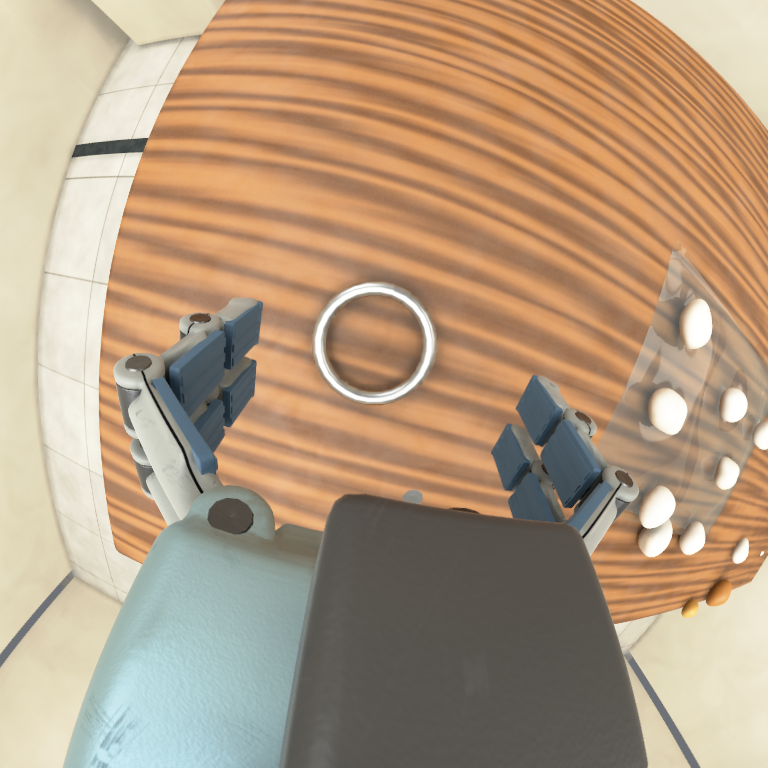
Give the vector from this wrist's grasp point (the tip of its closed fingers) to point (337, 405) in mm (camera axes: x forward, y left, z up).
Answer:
(173, 47, -20)

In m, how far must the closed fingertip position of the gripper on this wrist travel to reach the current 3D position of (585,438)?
0.084

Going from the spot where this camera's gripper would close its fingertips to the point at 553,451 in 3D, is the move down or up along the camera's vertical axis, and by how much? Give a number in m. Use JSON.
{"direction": "down", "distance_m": 0.025}

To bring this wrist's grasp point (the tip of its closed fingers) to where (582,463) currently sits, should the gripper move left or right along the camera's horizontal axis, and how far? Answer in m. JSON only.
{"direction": "right", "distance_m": 0.062}

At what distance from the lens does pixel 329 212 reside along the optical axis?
11.06 inches

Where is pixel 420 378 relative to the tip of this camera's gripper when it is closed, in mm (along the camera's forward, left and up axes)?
(156, -30, 5)

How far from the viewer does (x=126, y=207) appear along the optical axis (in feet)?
0.866

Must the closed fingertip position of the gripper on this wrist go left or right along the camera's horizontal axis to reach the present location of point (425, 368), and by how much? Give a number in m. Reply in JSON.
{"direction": "right", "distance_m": 0.035}

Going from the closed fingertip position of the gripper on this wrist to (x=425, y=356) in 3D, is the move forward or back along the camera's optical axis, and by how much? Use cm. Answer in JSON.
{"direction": "forward", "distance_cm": 15.2}

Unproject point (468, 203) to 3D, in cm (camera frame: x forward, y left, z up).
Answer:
(28.3, -7.9, 16.9)

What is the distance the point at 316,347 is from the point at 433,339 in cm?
10.3

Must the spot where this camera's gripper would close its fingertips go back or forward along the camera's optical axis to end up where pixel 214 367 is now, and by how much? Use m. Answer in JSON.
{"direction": "back", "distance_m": 0.050}

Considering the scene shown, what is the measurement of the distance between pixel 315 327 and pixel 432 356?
0.107 meters

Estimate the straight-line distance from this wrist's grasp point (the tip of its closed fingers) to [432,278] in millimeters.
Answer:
182

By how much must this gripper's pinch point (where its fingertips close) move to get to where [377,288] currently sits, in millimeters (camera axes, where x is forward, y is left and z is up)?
(136, 8, 82)

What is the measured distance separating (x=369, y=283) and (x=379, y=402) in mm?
106

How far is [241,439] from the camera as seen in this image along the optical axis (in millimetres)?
328

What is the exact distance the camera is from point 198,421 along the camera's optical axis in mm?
103

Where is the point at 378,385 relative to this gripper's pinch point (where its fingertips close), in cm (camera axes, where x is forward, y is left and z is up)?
(17.0, 0.8, -0.1)

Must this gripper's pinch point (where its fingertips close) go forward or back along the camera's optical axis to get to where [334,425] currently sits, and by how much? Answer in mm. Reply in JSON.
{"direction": "forward", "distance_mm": 178}
